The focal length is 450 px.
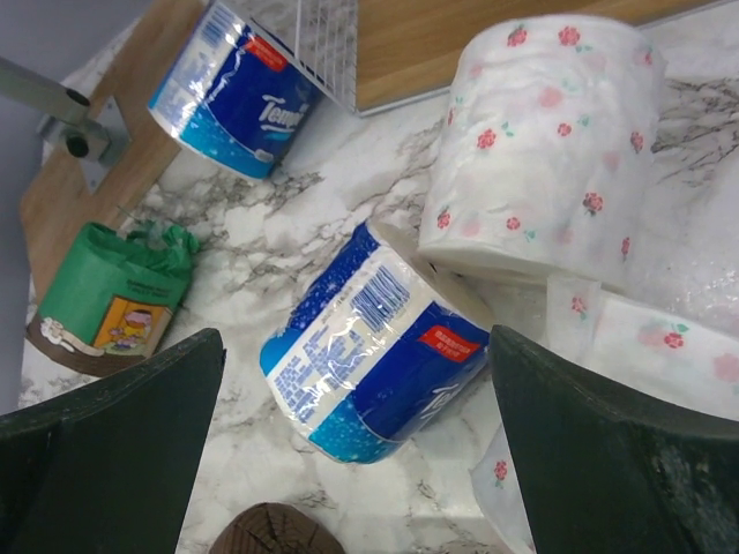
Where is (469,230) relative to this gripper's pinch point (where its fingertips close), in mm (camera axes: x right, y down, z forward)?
(50, -42, 57)

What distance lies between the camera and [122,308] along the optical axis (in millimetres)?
407

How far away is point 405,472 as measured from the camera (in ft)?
1.05

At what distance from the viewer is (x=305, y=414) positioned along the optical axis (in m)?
0.24

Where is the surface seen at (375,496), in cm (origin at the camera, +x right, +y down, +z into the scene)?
(0.2, 15.8, 32.8)

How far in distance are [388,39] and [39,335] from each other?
0.41m

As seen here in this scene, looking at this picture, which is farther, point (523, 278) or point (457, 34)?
point (457, 34)

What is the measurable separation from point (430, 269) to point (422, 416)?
0.08 meters

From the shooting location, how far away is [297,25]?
12.67 inches

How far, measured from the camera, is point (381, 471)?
329mm

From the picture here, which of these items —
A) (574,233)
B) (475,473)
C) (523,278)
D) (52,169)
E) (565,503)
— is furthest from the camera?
(52,169)

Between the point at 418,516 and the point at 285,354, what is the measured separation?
0.15 metres

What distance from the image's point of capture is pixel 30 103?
49.3 centimetres

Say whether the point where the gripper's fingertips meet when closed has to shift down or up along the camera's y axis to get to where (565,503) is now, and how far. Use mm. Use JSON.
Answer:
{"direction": "down", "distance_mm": 26}

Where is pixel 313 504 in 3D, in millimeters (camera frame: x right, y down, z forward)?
(-46, 178, 355)

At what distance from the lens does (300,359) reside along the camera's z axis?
0.820 ft

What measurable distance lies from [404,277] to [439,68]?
20.0 centimetres

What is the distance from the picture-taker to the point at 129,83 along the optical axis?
1.910 feet

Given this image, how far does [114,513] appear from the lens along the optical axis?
87 millimetres

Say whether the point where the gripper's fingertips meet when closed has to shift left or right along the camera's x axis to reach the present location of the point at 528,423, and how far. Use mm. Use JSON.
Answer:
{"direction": "right", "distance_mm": 44}

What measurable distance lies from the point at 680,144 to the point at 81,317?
1.564 feet

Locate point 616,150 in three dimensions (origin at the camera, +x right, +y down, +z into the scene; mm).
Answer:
(107, -57, 198)

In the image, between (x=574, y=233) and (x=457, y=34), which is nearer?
(x=574, y=233)

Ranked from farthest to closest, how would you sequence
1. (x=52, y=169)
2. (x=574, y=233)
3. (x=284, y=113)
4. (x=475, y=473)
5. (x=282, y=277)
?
1. (x=52, y=169)
2. (x=282, y=277)
3. (x=284, y=113)
4. (x=475, y=473)
5. (x=574, y=233)

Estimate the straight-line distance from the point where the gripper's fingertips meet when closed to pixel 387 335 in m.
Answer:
0.08

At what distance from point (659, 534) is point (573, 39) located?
0.664 ft

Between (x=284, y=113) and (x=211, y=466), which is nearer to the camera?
(x=284, y=113)
